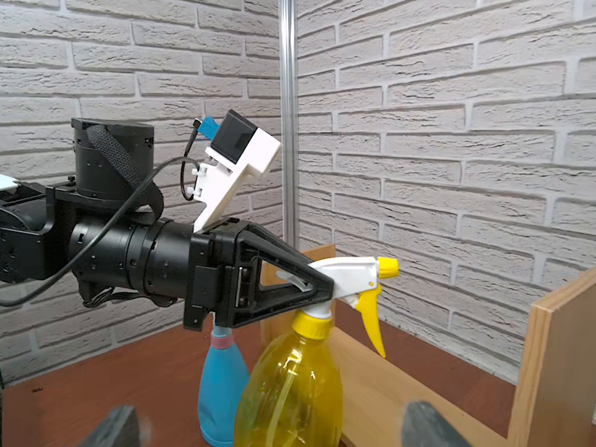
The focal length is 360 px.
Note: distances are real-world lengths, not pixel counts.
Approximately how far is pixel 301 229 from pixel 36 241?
0.853 meters

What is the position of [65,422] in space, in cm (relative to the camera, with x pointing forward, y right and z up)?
(53.3, -36.4, -29.0)

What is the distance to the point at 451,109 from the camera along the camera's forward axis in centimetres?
68.5

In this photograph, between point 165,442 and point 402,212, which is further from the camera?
point 402,212

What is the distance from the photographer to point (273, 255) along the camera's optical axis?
26.2 cm

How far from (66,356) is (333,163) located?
0.744 meters

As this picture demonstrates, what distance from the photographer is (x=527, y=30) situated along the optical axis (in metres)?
0.578

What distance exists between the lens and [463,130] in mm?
675

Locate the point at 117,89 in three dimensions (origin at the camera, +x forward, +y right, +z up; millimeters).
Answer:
(727, -383, 265)

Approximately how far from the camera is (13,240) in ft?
0.833

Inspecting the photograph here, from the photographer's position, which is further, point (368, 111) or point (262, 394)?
point (368, 111)

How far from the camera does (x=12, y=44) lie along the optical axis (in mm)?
603

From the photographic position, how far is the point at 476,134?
2.162 feet

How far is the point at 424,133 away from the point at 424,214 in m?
0.155

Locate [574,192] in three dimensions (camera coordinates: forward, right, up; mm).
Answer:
(568, 416, 45)

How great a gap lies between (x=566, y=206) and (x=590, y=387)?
1.129ft

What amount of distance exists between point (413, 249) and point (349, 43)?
46.8 cm

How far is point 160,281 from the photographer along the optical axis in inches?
10.45

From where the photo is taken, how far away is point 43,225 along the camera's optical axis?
0.262 m

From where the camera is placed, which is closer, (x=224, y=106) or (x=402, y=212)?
(x=402, y=212)

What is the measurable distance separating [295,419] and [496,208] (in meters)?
0.540

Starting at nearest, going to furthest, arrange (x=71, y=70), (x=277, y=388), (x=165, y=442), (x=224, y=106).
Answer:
(x=277, y=388) → (x=165, y=442) → (x=71, y=70) → (x=224, y=106)

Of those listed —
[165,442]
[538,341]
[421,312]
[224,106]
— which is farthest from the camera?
[224,106]
